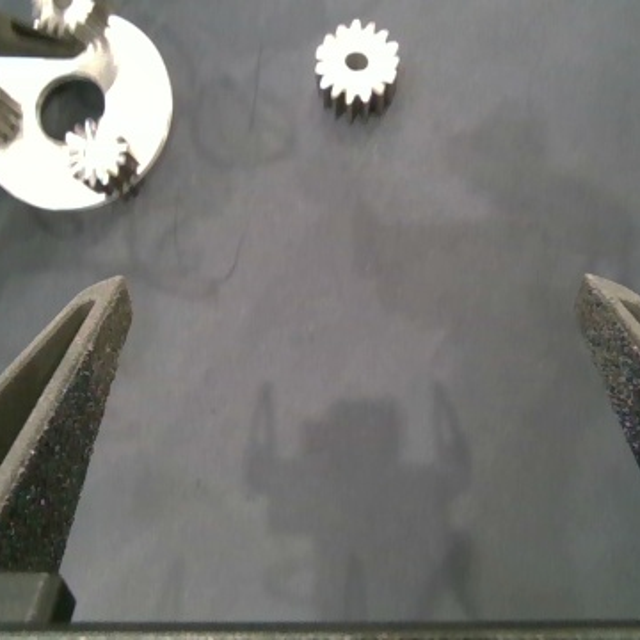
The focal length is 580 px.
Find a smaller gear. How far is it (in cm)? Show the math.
Pixel: (356, 54)
Edge pixels: (317, 64), (396, 74)
Size in pixels = √((396 − 317)² + (74 − 64)²) = 80 px
Physical size ≈ 4.8 cm
Distance from the camera = focal length × physical size ÷ size in pixels = 580 × 4.8 ÷ 80 = 34.8 cm
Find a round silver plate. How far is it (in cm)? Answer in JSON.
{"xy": [123, 64], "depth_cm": 38.2}
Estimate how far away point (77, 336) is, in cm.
10.3
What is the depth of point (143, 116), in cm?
37.8
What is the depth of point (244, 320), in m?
0.37
